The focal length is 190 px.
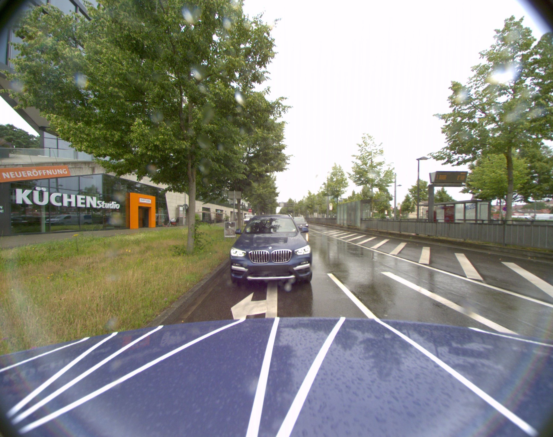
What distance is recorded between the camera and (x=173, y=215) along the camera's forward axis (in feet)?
101

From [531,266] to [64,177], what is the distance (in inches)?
1019

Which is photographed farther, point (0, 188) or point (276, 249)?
point (0, 188)

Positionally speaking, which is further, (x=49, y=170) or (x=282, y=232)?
(x=49, y=170)

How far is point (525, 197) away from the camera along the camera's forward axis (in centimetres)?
2539

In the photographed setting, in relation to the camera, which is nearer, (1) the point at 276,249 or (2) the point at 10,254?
(1) the point at 276,249

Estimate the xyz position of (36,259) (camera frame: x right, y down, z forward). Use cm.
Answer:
(-707, 114, 569)

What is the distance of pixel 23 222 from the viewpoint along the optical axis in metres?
17.5

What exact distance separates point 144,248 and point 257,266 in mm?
7267

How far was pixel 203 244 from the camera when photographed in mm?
9071

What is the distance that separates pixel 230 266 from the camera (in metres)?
3.97

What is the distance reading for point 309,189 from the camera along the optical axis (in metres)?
46.7

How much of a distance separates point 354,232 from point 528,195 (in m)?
24.2

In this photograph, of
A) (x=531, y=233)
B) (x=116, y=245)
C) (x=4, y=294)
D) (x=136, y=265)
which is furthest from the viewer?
(x=116, y=245)

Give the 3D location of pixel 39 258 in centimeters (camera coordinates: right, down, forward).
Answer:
(-757, 119, 618)

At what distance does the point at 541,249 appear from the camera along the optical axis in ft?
19.5

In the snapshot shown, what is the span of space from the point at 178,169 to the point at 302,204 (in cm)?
5086

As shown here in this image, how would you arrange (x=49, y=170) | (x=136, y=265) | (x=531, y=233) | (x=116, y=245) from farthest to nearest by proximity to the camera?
(x=49, y=170)
(x=116, y=245)
(x=531, y=233)
(x=136, y=265)

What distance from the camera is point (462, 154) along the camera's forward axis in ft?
28.5

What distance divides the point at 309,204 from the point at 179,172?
4089 cm

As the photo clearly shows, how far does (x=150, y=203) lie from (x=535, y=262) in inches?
1192

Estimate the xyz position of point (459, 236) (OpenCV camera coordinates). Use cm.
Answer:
(809, 71, 865)

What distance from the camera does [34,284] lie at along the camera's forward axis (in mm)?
4162
